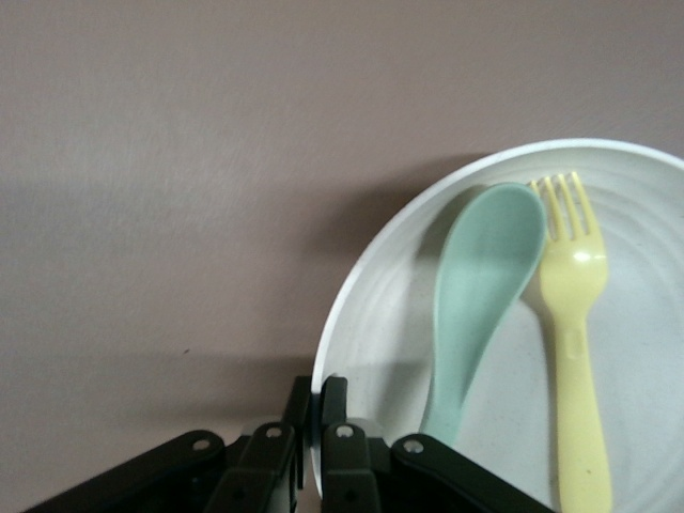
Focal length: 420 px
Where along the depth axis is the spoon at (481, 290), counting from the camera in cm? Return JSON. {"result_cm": 16.8}
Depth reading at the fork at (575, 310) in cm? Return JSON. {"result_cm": 17.6}
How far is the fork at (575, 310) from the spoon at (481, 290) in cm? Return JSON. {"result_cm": 4.5}
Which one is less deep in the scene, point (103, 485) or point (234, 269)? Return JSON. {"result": "point (103, 485)"}
